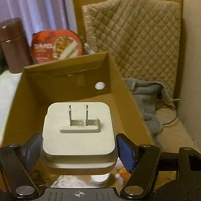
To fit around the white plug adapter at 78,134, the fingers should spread 5 cm.
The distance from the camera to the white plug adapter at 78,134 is 13 cm.
